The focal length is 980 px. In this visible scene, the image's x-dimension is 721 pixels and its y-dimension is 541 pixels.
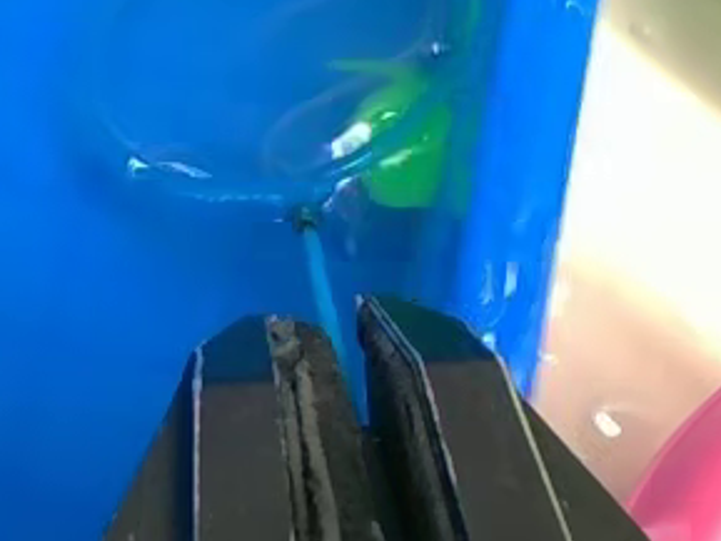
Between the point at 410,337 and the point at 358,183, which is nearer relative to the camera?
the point at 410,337

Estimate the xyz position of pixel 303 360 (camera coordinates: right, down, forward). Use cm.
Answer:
(-0.5, 0.7, 8.0)

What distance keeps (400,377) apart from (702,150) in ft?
0.490

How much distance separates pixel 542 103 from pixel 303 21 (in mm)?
79

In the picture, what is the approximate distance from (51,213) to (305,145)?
0.046m

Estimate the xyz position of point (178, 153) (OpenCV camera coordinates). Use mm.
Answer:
(-32, -20, 169)

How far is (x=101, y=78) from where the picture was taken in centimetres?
17.6

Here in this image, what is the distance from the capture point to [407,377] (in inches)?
2.92

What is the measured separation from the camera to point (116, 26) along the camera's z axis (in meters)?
0.179

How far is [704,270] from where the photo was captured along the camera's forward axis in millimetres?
196

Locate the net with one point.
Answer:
(268, 78)

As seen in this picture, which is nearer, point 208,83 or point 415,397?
point 415,397

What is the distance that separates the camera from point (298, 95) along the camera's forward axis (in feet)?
0.568

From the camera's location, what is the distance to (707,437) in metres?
0.101

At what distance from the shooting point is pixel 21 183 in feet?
0.561

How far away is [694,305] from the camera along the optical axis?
19.3 cm
